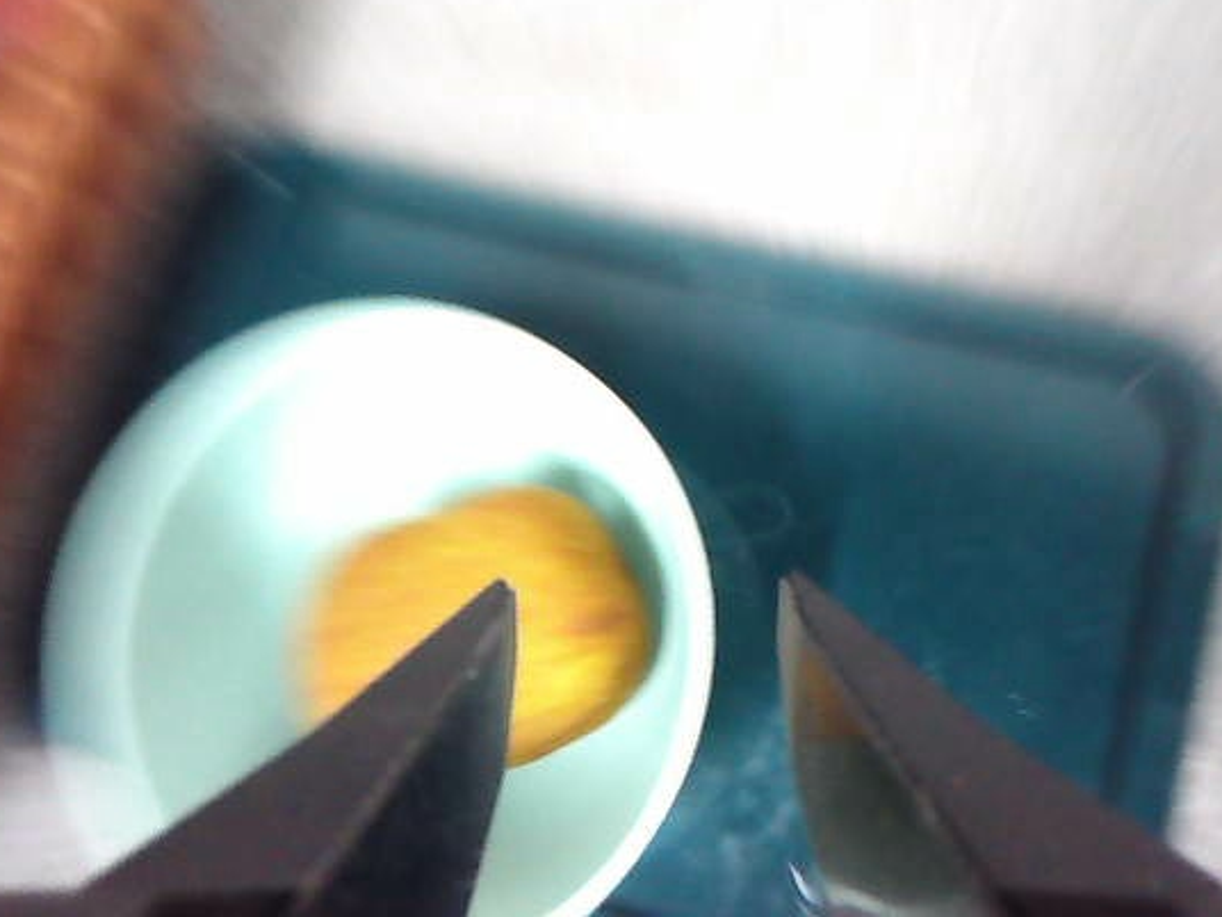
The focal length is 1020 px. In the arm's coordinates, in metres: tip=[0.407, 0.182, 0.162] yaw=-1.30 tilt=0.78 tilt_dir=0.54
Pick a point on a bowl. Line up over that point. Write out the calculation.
Bowl: at (343, 420)
Spot straight below the gripper: (774, 688)
Offset right in the picture ≈ -0.090 m
Offset up in the picture ≈ 0.055 m
Picture right, in the arm's axes = (cos(yaw), sin(yaw)) = (cos(-1.30), sin(-1.30)) = (0.267, -0.964)
Picture up, in the arm's axes = (-sin(yaw), cos(yaw)) = (0.964, 0.267)
Move = offset right × picture right + offset up × picture up = -0.090 × (0.267, -0.964) + 0.055 × (0.964, 0.267) = (0.029, 0.101) m
Goal = tip + move = (0.407, 0.182) + (0.029, 0.101) = (0.436, 0.283) m
Distance to move = √(0.029² + 0.101²) = 0.105 m
Lined up before the move (within 0.02 m)? 0.105 ≥ 0.02, so no
